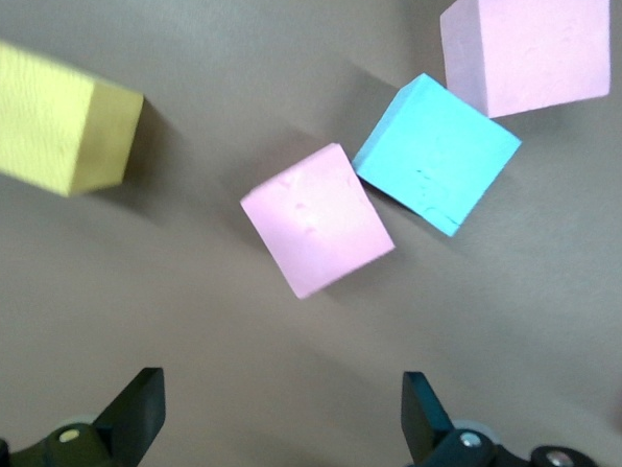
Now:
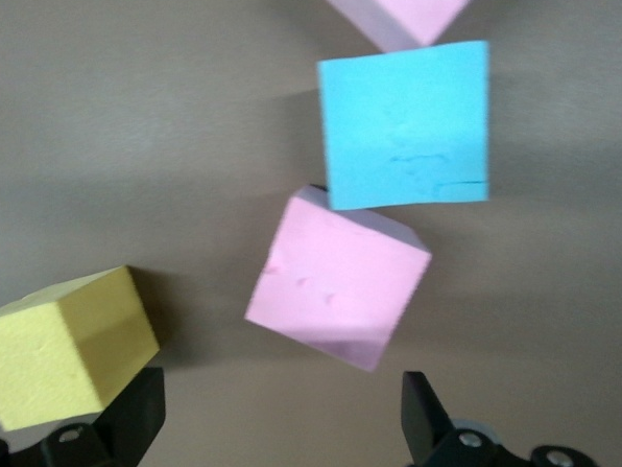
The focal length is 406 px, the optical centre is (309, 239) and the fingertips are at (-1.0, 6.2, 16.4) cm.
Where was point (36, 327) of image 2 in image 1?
[58, 91]
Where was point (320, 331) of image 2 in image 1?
[286, 249]
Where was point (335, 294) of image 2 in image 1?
[315, 230]
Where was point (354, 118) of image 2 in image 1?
[415, 125]
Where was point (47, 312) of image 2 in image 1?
[79, 88]
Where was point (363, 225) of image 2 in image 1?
[368, 197]
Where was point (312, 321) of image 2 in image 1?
[286, 238]
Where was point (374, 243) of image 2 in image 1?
[366, 215]
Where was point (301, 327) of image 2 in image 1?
[275, 237]
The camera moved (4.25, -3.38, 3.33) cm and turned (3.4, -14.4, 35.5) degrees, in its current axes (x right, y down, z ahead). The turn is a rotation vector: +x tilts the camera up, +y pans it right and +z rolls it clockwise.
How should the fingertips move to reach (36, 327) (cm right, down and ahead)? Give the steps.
Same point in image 1: (58, 91)
Lens distortion: small
Without the rotation = (58, 91) rotated by (-3.4, 14.4, -35.5) degrees = (153, 254)
Parallax in x = 153 - 36 = 117 px
Pixels from centre = 153 - 309 = -156 px
Depth = (focal length * move right - pixels from centre * move ahead) / parallax = (406 * 4.25 - (-156) * 3.33) / 117 = (1725.5 - (-519.48)) / 117 = 2244.98 / 117 = 19.2 cm
Right of the camera: about -13.1 cm
Down from the camera: about 4.2 cm
Offset = (right, down, depth) - fingertips = (-13.1, 4.2, 19.2) - (-1.0, 6.2, 16.4) = (-12.1, -2.0, 2.8) cm
Would the fingertips close on that exact spot? no
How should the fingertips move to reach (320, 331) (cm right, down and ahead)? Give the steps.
Same point in image 1: (286, 249)
Lens distortion: small
Without the rotation = (286, 249) rotated by (-3.4, 14.4, -35.5) degrees = (400, 253)
Parallax in x = 400 - 320 = 80 px
Pixels from centre = 400 - 309 = 91 px
Depth = (focal length * move right - pixels from centre * move ahead) / parallax = (406 * 4.25 - 91 * 3.33) / 80 = (1725.5 - 303.03) / 80 = 1422.47 / 80 = 17.8 cm
Right of the camera = (x - centre x) * depth / focal length = (320 - 309) * 17.8 / 406 = 0.5 cm
Down from the camera = (y - centre y) * depth / focal length = (331 - 239) * 17.8 / 406 = 4.0 cm
Offset = (right, down, depth) - fingertips = (0.5, 4.0, 17.8) - (-1.0, 6.2, 16.4) = (1.5, -2.2, 1.4) cm
Would the fingertips close on that exact spot? no
